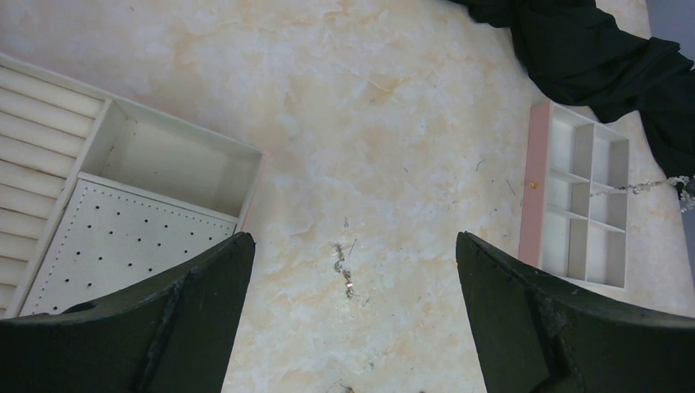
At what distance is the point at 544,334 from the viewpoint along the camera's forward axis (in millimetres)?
80

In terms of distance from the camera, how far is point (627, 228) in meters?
0.485

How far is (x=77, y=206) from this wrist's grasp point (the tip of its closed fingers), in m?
0.178

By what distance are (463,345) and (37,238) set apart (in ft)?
1.283

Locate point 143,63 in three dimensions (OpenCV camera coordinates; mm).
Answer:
(-179, -114, 299)

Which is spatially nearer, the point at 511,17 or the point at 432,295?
the point at 432,295

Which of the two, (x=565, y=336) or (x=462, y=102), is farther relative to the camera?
(x=462, y=102)

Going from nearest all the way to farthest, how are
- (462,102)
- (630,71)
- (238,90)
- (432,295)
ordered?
(238,90) < (432,295) < (462,102) < (630,71)

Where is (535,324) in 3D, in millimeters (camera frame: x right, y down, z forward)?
(43, 31, 84)

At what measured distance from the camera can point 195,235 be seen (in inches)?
9.20

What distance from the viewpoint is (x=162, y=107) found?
11.89 inches

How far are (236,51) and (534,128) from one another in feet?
1.226

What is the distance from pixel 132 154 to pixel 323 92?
18.4cm

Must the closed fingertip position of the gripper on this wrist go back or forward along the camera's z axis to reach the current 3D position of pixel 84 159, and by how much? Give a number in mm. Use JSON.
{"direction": "forward", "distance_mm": 63}

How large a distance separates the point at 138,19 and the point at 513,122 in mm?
427

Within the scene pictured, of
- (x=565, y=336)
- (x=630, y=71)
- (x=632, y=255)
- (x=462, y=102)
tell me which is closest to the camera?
(x=565, y=336)

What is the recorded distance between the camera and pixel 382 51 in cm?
39.2

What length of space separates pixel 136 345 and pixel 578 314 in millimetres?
89

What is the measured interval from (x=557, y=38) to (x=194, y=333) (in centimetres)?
50.8

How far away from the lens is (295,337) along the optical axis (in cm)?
32.7

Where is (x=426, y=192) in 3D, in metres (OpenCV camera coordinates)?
(0.082, -0.004, 0.397)

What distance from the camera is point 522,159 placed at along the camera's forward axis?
1.505ft

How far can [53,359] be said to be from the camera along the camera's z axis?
2.09 inches

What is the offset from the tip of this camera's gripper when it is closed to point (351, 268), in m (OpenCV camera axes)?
(-0.002, 0.052, 0.205)

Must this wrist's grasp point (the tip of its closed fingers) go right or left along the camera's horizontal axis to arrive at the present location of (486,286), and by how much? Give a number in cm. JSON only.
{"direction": "right", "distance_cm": 4.4}

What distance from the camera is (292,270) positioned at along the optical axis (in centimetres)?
33.2

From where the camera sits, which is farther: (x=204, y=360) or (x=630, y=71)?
(x=630, y=71)
